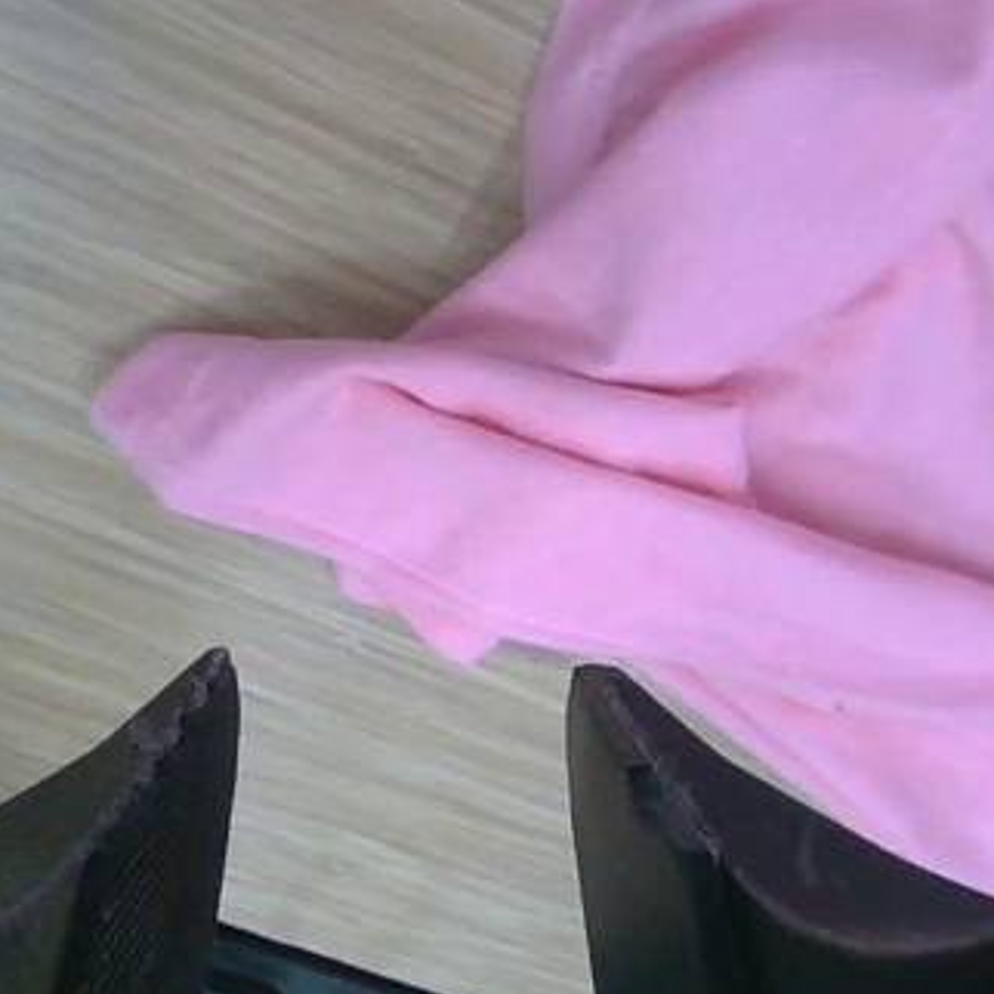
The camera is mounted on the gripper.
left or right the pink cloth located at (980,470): right
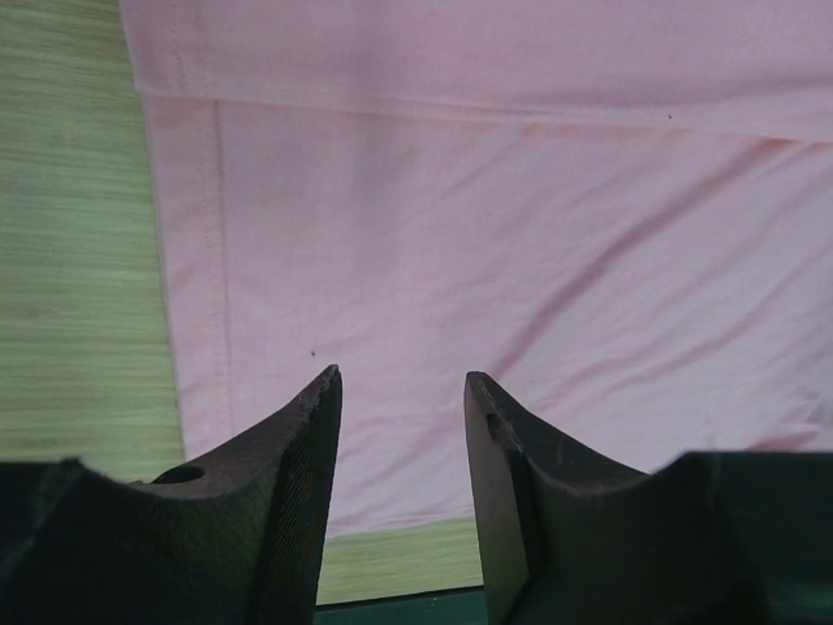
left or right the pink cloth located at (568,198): right
